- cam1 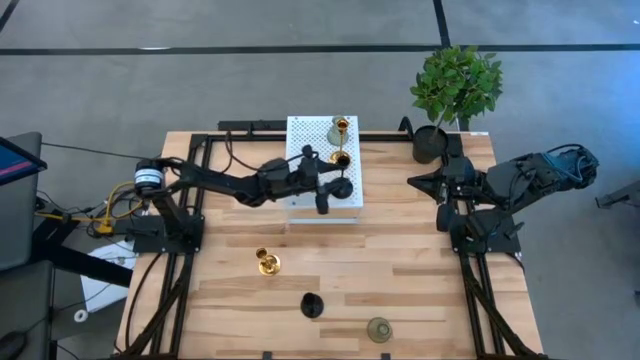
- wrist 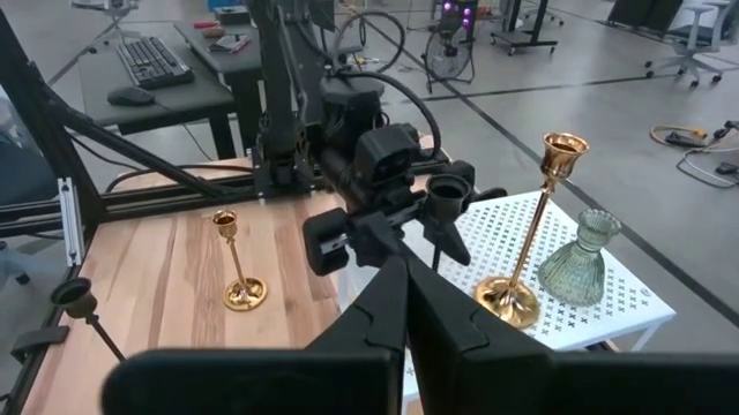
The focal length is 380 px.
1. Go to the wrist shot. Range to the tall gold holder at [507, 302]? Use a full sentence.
Relative to the camera, the tall gold holder at [507, 302] sits at a depth of 381 millimetres.
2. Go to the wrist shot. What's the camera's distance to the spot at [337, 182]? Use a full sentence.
Along the camera's viewing axis, the spot at [337, 182] is 405 millimetres out.
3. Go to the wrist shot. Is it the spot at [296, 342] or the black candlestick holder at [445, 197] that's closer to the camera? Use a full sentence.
Of the black candlestick holder at [445, 197] and the spot at [296, 342], the one nearer the lens is the black candlestick holder at [445, 197].
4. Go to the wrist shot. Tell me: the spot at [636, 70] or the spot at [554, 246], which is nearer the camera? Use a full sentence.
Of the spot at [636, 70] and the spot at [554, 246], the camera is closer to the spot at [554, 246].
